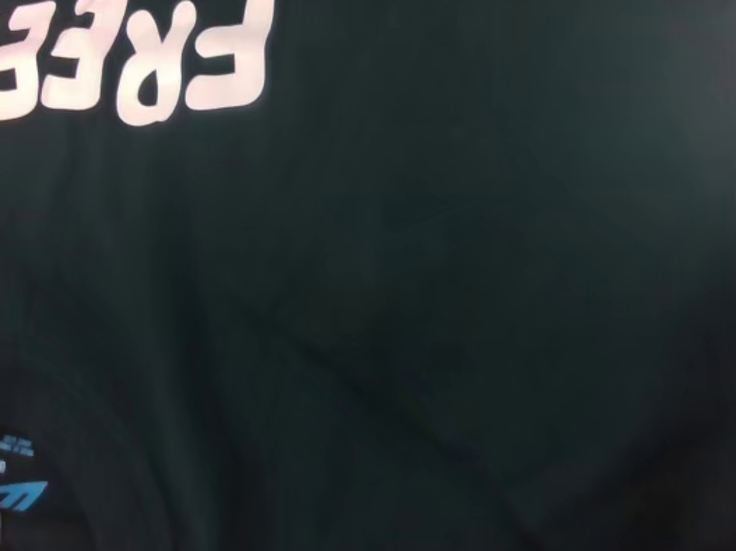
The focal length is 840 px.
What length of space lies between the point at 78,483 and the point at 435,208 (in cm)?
15.2

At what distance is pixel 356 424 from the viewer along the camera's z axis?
24.6 cm

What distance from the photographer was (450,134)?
25.4 centimetres

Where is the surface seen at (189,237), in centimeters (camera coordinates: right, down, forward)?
(-6.2, -1.3, 29.6)

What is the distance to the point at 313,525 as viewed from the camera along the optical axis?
0.801 ft

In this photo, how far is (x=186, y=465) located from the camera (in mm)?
271

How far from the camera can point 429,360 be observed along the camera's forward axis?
0.785 ft

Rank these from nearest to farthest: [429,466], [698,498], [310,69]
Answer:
1. [698,498]
2. [429,466]
3. [310,69]

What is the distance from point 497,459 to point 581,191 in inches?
2.99

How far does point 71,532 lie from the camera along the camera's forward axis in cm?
28.7

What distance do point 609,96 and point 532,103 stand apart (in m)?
0.022

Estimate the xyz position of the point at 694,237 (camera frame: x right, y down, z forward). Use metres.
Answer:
(0.083, -0.010, 0.212)

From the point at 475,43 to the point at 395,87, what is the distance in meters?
0.029

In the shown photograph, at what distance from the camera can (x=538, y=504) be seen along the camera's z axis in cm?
21.5

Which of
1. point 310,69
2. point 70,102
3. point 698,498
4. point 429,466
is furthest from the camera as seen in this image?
point 70,102

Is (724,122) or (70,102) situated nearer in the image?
(724,122)

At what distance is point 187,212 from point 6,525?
0.410 ft

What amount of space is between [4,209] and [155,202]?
0.079 metres

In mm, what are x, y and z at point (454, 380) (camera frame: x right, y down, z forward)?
(24, 29, 234)

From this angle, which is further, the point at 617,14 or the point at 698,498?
the point at 617,14

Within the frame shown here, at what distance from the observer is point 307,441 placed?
0.827ft

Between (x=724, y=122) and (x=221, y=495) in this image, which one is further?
(x=221, y=495)

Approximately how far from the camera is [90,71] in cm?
34.3
